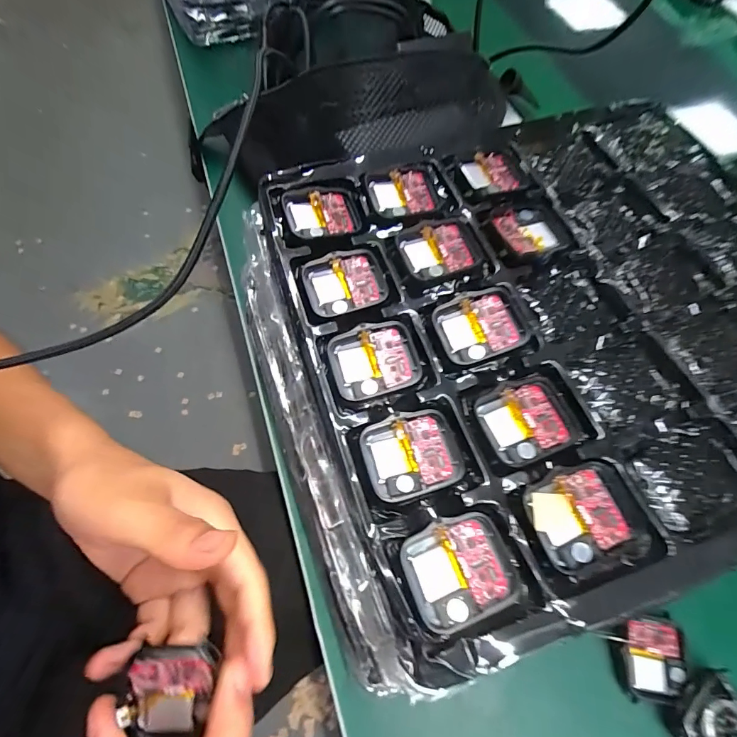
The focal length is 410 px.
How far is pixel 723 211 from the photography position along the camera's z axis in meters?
0.25

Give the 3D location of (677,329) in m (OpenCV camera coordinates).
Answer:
(0.165, -0.021, 0.218)

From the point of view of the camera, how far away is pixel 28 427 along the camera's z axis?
23.0 cm

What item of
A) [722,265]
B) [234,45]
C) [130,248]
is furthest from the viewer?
[130,248]

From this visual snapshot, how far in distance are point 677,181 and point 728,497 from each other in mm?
204

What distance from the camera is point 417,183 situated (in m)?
0.25

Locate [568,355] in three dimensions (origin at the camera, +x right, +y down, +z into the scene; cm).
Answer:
(10.3, -0.7, 21.0)

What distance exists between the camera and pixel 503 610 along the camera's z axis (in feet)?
0.52

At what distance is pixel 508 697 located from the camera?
243 millimetres

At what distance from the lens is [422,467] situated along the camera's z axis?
0.19 meters

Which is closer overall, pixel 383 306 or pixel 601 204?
pixel 383 306

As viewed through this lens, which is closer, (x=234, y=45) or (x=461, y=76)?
(x=461, y=76)

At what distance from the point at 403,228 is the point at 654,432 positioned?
0.537ft

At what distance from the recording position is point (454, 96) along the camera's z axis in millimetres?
365

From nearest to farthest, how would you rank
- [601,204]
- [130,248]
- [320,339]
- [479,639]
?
1. [479,639]
2. [320,339]
3. [601,204]
4. [130,248]

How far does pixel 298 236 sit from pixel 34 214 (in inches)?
70.80

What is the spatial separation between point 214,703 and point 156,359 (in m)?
1.07

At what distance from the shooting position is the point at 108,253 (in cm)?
160.2

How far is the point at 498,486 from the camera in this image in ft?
0.58

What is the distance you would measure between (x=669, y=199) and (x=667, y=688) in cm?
29.2

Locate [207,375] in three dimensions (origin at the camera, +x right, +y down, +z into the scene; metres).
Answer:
(-0.429, 0.018, 1.091)

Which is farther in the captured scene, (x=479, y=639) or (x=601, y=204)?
(x=601, y=204)

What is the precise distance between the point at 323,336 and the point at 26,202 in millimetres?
1859
